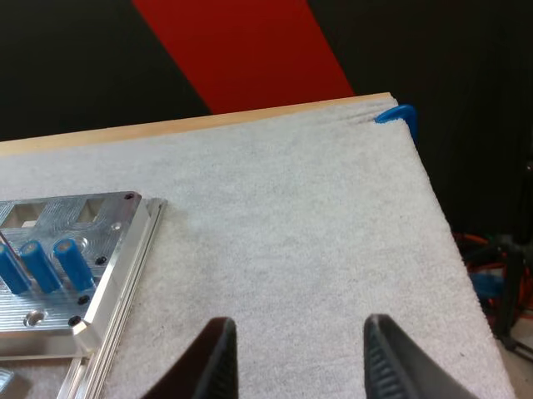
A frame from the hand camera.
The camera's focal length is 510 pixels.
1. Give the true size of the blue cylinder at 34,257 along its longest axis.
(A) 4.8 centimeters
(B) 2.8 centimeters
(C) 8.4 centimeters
A
